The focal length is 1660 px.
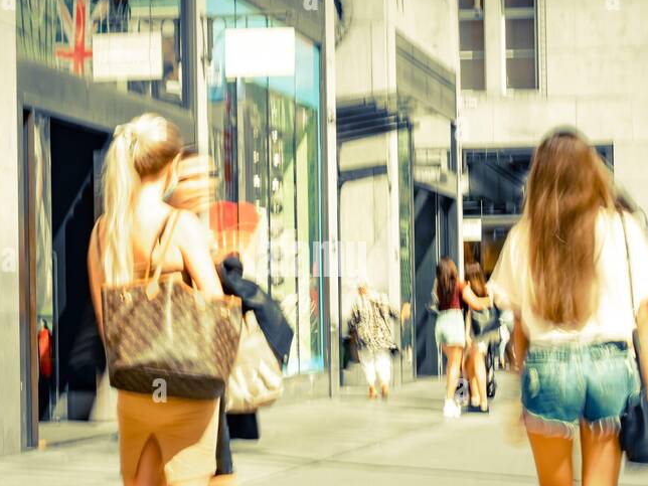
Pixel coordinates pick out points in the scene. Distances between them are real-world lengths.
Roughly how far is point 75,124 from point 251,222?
934 cm

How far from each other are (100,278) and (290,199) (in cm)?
1663

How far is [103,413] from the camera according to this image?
50.8ft

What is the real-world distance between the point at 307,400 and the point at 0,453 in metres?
8.27

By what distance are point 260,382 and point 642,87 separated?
104 feet

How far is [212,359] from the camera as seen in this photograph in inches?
196

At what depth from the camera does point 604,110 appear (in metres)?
36.2

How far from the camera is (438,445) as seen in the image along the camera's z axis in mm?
14115

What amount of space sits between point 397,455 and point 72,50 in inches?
188

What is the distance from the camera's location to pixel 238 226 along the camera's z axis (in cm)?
581

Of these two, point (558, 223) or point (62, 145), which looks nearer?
point (558, 223)

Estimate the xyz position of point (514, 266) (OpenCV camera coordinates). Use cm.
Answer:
(66, 8, 579)

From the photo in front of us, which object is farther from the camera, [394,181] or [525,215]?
[394,181]

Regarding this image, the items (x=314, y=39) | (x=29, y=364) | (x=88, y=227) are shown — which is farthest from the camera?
(x=314, y=39)

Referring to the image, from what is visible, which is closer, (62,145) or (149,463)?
(149,463)

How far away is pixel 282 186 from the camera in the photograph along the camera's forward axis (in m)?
21.4

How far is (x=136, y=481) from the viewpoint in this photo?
5.10 meters

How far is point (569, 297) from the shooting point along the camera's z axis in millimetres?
5589

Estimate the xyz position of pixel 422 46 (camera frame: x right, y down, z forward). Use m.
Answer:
(1.66, -3.32, 28.32)

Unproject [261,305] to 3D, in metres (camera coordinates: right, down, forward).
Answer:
(-0.21, 0.21, 5.55)

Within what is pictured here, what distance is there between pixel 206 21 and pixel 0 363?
6.06 metres

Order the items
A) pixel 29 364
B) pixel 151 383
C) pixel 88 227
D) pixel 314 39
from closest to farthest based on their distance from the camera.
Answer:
pixel 151 383 → pixel 29 364 → pixel 88 227 → pixel 314 39

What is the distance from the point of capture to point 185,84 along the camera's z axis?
694 inches
